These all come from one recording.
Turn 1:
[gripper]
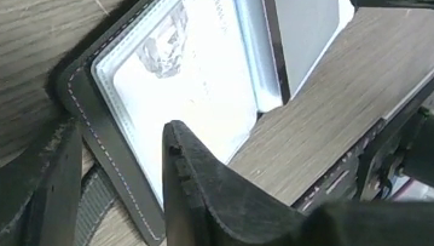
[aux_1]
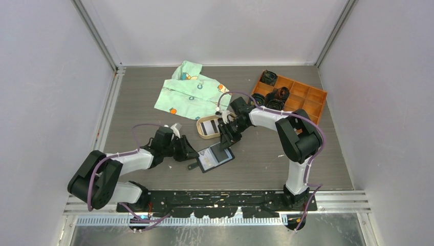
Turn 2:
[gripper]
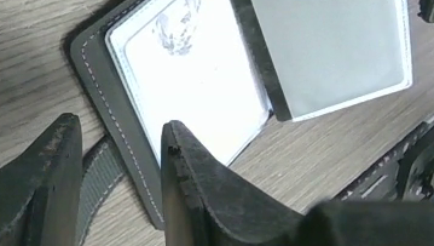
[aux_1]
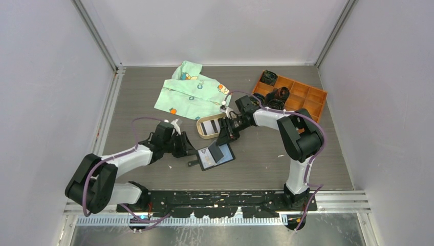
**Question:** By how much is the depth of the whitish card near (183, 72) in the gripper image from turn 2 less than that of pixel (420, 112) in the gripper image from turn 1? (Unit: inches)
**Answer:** 13.4 inches

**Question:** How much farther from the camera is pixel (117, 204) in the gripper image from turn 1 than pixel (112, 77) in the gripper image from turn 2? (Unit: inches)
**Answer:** 1.1 inches

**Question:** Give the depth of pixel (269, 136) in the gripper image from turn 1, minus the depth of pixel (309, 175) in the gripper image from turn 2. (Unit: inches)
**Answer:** -1.8 inches

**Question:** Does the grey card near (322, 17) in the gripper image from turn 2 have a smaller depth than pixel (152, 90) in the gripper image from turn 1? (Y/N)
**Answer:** N

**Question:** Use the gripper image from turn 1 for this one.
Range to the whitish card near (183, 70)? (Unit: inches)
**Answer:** 6.7 inches

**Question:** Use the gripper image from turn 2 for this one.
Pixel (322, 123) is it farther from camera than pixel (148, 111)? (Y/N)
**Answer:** Y

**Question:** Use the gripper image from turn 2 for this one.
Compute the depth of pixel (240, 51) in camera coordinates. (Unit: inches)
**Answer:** 7.9 inches

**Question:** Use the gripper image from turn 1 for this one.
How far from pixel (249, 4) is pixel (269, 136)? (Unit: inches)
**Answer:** 4.2 inches

